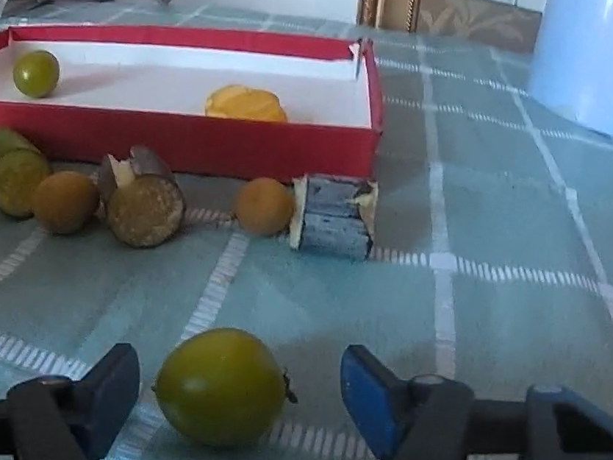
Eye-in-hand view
Q1. In normalised coordinates running from -1 at the right edge to +1 at the left edge, is the blue kettle's horizontal coordinate positive or negative?
A1. Negative

Q2. If the screen darkens row by row starting at the bottom, which of the brown fruit @ (x=262, y=208) or the blue kettle goes dark first?
A2. The brown fruit

Q3. Suppose a light puff of air blows the brown fruit @ (x=262, y=208) slightly toward the camera's left. Do the brown fruit @ (x=262, y=208) and the blue kettle end up closer together or further apart?
A3. Further apart

Q4. Would the lens need a longer focus distance for the green round fruit @ (x=221, y=387) than for the blue kettle?
A4. No

